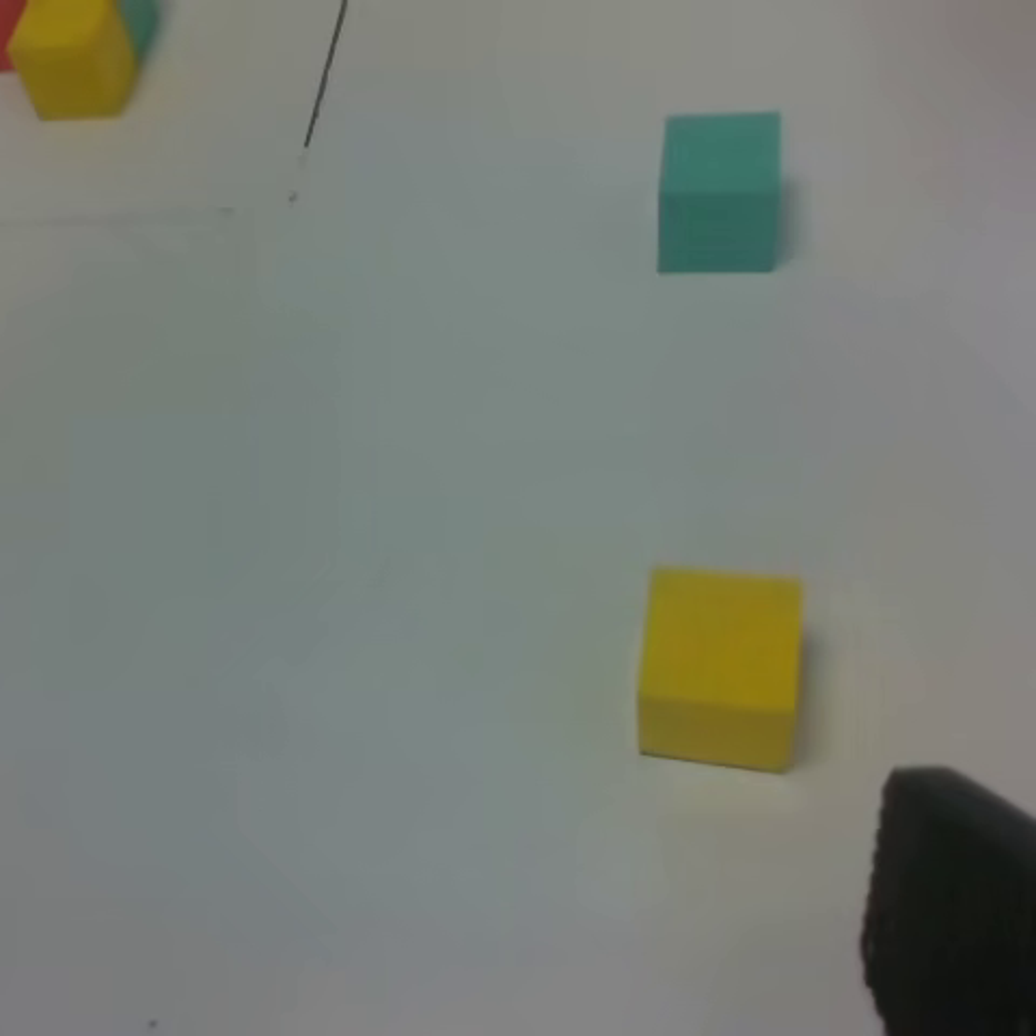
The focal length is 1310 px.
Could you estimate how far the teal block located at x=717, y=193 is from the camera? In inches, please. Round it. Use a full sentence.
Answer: Seen from the camera, the teal block located at x=717, y=193 lies at a depth of 18 inches.
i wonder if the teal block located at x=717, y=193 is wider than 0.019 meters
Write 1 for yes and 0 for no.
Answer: 1
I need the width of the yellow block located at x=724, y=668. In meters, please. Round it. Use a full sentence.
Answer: From the image, the width of the yellow block located at x=724, y=668 is estimated at 0.04 meters.
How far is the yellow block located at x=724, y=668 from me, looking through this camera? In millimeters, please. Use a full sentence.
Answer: The camera is separated from the yellow block located at x=724, y=668 by 351 millimeters.
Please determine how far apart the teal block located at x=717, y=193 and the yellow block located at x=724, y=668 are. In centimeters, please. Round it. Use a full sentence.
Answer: From the teal block located at x=717, y=193 to the yellow block located at x=724, y=668 it is 18 centimeters.
